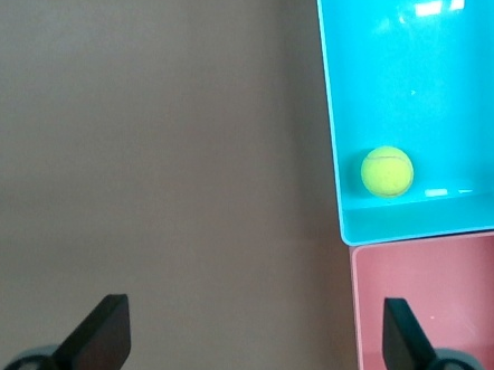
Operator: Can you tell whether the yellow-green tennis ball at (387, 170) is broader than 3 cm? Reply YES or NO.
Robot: YES
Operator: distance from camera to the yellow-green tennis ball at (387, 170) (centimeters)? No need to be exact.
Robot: Approximately 53 cm
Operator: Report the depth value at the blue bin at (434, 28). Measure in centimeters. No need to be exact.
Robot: Approximately 56 cm
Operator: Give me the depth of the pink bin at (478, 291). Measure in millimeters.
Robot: Approximately 610 mm
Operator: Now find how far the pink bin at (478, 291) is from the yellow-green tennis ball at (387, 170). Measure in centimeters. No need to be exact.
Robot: Approximately 25 cm
